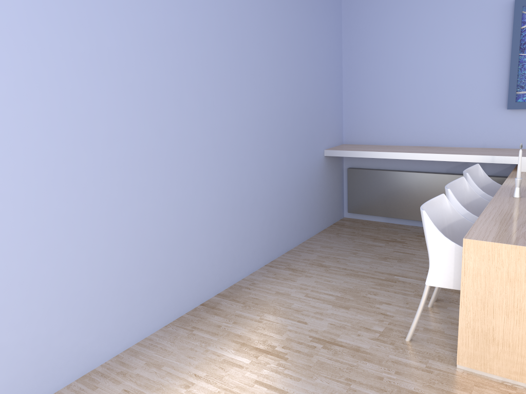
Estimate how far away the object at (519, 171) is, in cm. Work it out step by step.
Endpoints: (522, 144), (517, 197)
Real size ~ 34.0 cm
Size in pixels = sqrt((522 - 517)**2 + (197 - 144)**2) = 53 px
Focal length ~ 460 px
Distance = focal length * real size / size in pixels = 460 * 34.0 / 53 = 295.1 cm
